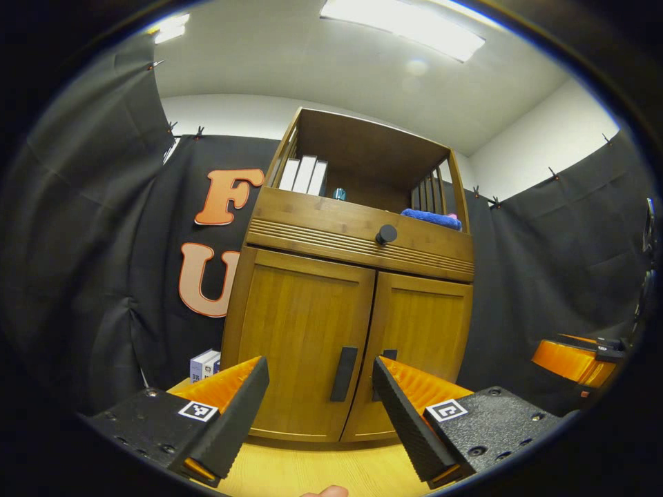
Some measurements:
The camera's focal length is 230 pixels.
(1) Locate the round dark knob and estimate the distance from the camera (millimetres). Answer "not visible" if you can't see it.
Solution: 386,235, 449 millimetres
(2) Guess how far the spot at 364,408 is from the lens. (in millimetres) Use a full sentence.
Solution: From the viewpoint of this photo, the spot at 364,408 is 376 millimetres away.
(3) How far back from the lens is the spot at 370,393 (millimetres)? Use a full sentence.
Solution: The estimated depth of the spot at 370,393 from the camera is 388 millimetres.
(4) Camera-to-wooden shoe cabinet located at 353,276 range (millimetres)? Use a full sentence. Answer "not visible" if you can't see it.
Solution: Seen from the camera, the wooden shoe cabinet located at 353,276 lies at a depth of 446 millimetres.
(5) I want to know how far the dark vertical handle located at 343,373 is from the camera. (in millimetres) Use a full sentence. Answer "not visible" if you can't see it.
Solution: The camera sees the dark vertical handle located at 343,373 at a depth of 370 millimetres.
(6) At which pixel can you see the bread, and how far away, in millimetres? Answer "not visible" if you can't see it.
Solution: not visible
